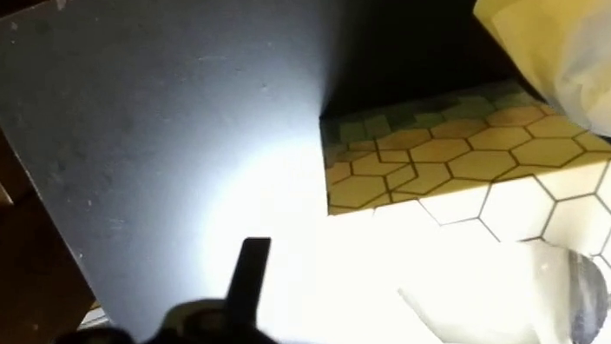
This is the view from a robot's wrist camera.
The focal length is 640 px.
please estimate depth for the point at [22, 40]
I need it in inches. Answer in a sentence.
From the lens, the point at [22, 40] is about 13.5 inches away.
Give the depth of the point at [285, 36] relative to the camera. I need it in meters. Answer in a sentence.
The point at [285, 36] has a depth from the camera of 0.340 meters.
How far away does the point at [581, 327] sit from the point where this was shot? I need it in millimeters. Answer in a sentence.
Along the camera's viewing axis, the point at [581, 327] is 240 millimeters out.
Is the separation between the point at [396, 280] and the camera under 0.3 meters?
yes
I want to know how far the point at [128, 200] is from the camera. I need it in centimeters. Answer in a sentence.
The point at [128, 200] lies at roughly 37.4 centimeters from the camera.
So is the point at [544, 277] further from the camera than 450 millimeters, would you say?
no
